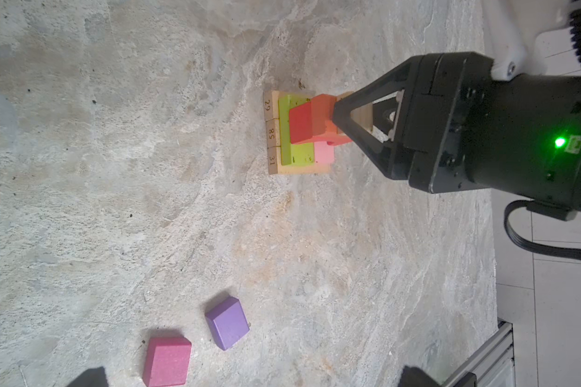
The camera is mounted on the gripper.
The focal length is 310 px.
Q: The gripper should line up with the magenta cube near column 167, row 358; which way should it move sideways?
[A] right [B] left
A: [B] left
Q: How far should the purple cube near column 226, row 319 move left/right, up/down and forward/back, in the camera's frame, to reach where the magenta cube near column 167, row 358 is?
[A] 0.042 m right; 0.017 m down; 0.031 m back [B] 0.042 m left; 0.017 m down; 0.031 m back
A: [B] 0.042 m left; 0.017 m down; 0.031 m back
